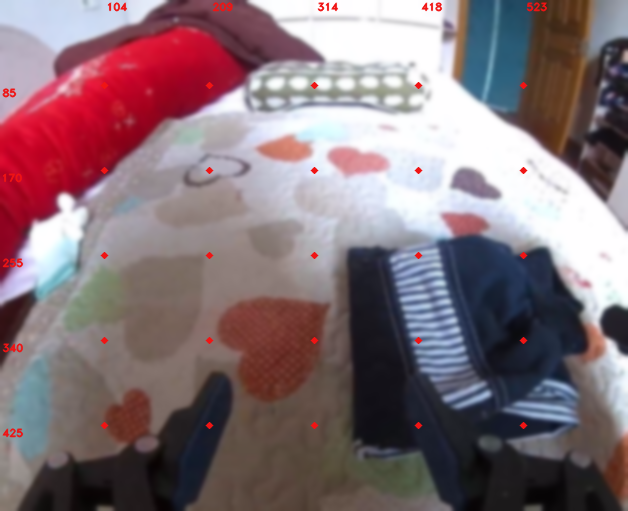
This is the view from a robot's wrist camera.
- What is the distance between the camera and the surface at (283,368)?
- Approximately 223 millimeters.
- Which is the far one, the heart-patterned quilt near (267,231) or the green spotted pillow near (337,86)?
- The green spotted pillow.
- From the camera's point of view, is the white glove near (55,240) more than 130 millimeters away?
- Yes.
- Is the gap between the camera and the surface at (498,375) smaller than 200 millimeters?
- Yes.
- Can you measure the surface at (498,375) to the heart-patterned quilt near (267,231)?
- Approximately 263 millimeters.
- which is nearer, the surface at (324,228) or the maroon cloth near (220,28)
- The surface at (324,228).
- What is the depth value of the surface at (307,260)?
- Approximately 311 millimeters.
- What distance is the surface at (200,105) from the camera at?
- Approximately 788 millimeters.
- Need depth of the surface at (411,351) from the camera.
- Approximately 181 millimeters.
